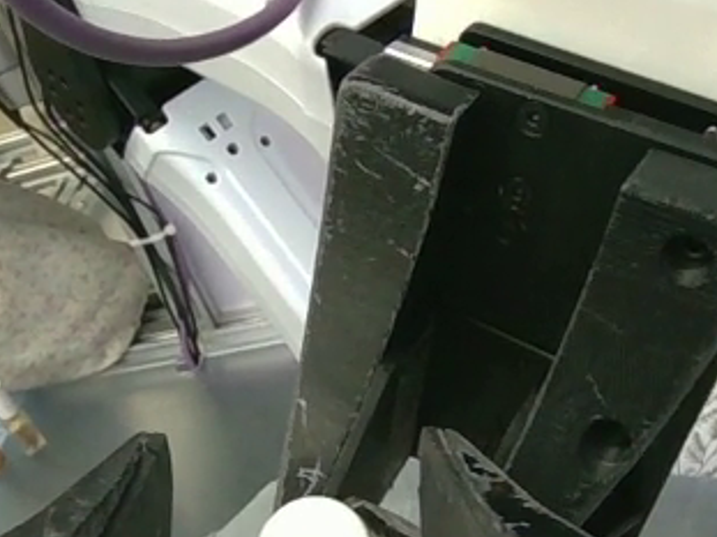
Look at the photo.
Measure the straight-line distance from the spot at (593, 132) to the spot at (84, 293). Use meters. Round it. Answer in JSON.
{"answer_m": 0.76}
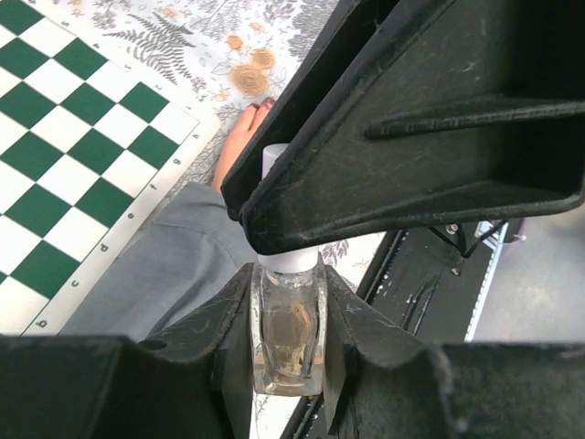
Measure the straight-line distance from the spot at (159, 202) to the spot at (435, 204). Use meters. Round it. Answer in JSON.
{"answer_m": 0.32}
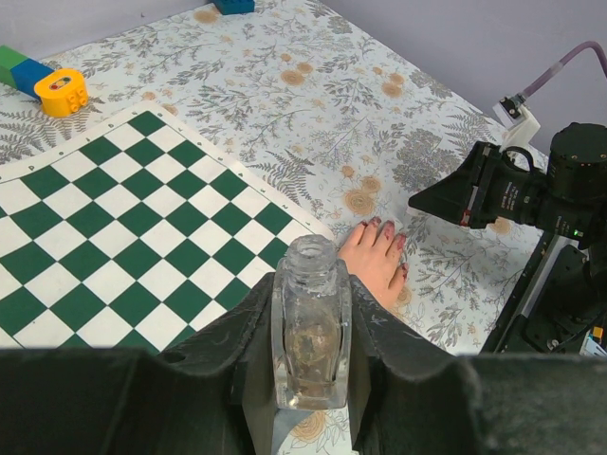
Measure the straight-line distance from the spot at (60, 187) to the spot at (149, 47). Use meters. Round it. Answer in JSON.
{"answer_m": 0.30}
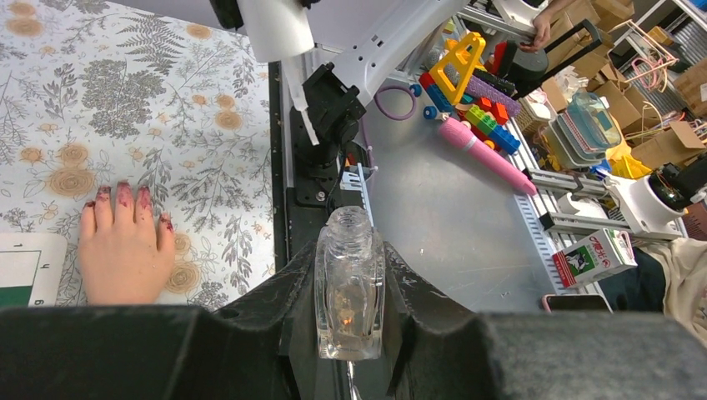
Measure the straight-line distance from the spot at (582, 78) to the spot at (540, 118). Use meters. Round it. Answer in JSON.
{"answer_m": 0.80}
